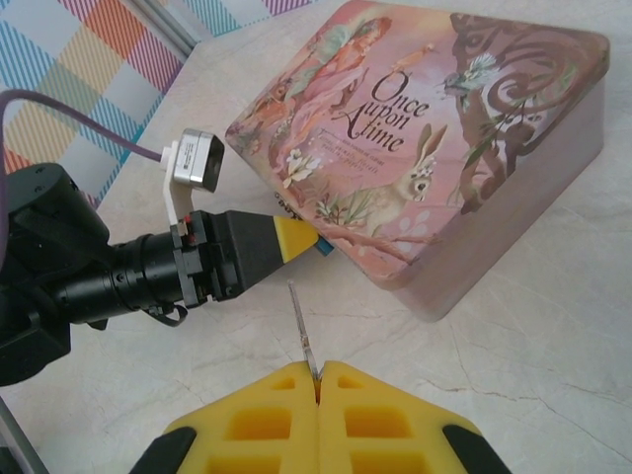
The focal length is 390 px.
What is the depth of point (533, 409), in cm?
21.4
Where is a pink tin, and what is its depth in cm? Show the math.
Pixel: (420, 132)
Opposite edges: (322, 235), (522, 23)
Size in pixels = √((522 - 322)² + (235 - 23)²) = 291 px
Physical size ≈ 17.8 cm
Depth = focal length × physical size / size in pixels = 390 × 17.8 / 291 = 23.9 cm
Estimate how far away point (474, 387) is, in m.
0.23
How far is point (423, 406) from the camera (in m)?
0.07
